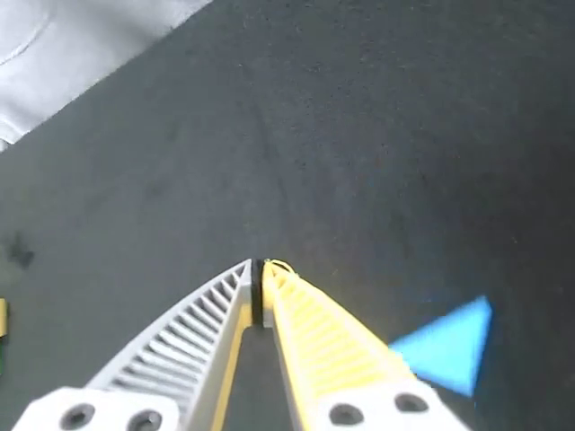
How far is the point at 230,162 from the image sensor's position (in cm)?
24.1

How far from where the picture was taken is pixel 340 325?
0.332ft

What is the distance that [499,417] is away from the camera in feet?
0.501

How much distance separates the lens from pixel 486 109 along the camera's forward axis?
178mm

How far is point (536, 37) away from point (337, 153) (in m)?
0.098

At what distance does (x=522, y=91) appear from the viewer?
6.80 inches

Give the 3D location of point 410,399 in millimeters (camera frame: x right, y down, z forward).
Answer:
(25, 35, 76)

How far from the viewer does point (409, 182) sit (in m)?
0.187

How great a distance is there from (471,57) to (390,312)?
0.120 m

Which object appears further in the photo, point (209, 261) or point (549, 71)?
point (209, 261)

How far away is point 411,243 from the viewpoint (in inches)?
7.13

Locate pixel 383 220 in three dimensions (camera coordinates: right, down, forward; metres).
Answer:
(0.049, 0.005, 0.189)

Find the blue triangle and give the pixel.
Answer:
(447, 345)

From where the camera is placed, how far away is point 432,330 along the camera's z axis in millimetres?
170

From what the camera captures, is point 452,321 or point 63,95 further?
point 63,95

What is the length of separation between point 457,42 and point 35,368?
0.329 m

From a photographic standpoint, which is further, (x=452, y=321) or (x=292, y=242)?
(x=292, y=242)
